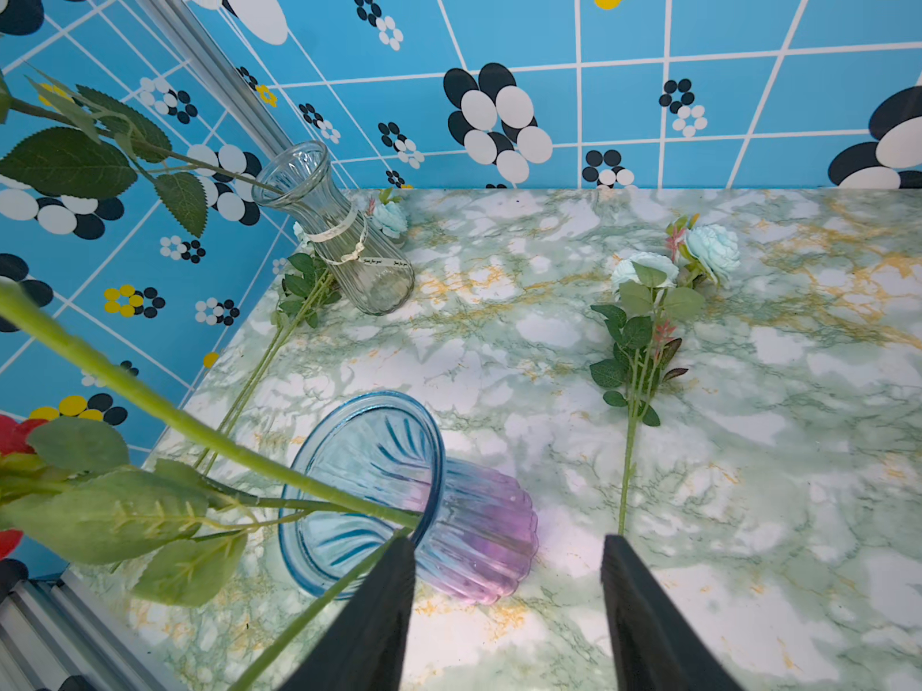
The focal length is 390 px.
**The flower stem at [332, 593]: how far above or below the gripper axis, as the wrist camera sees it? Measure in cm.**
Down 9.3cm.

